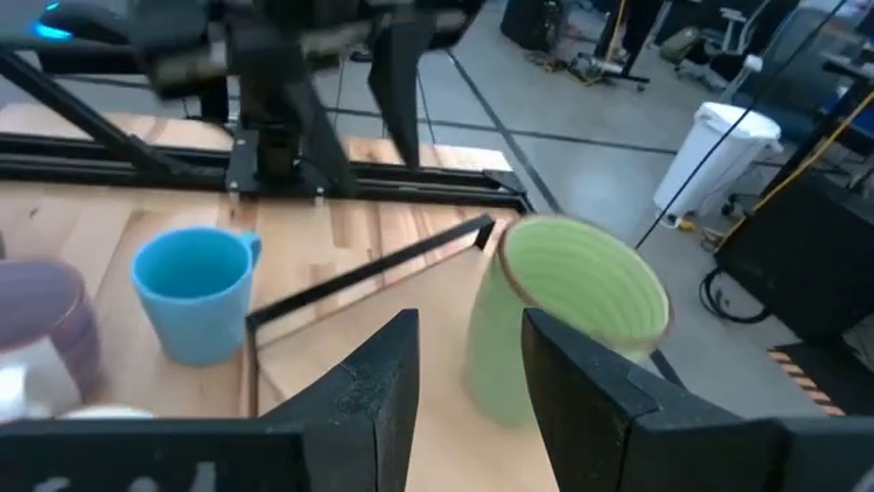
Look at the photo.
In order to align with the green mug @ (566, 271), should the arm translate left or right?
Right
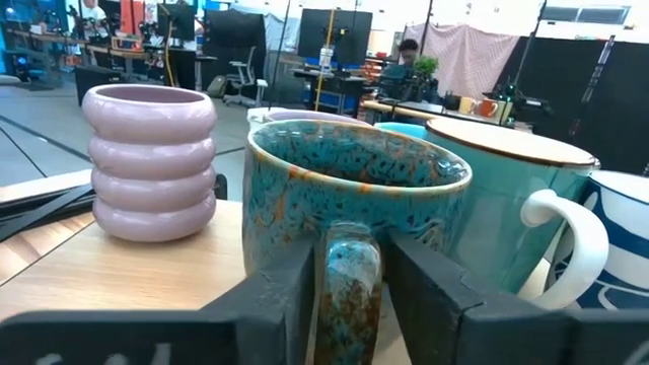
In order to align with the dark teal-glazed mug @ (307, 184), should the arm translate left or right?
Left
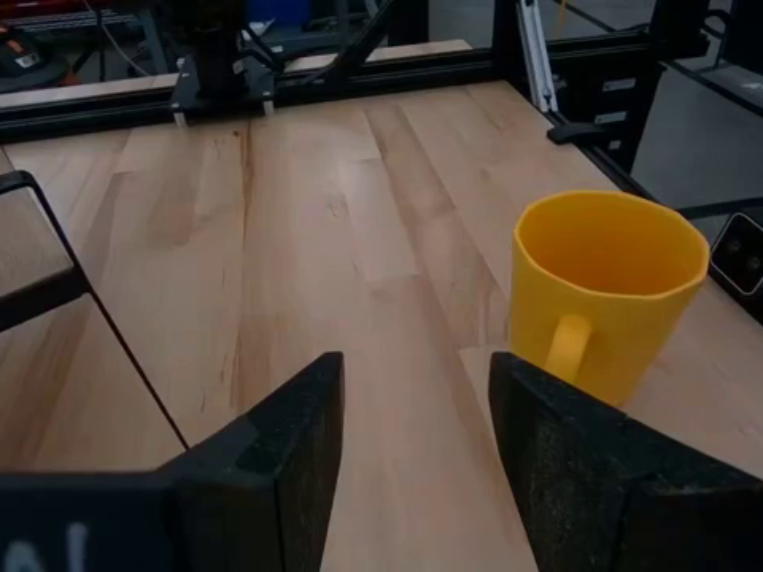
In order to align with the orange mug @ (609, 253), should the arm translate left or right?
Right
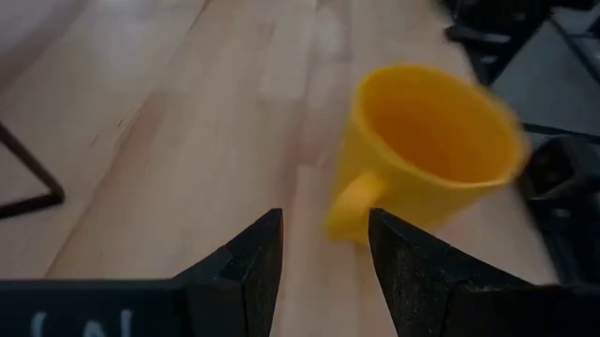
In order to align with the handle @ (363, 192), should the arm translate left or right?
Right
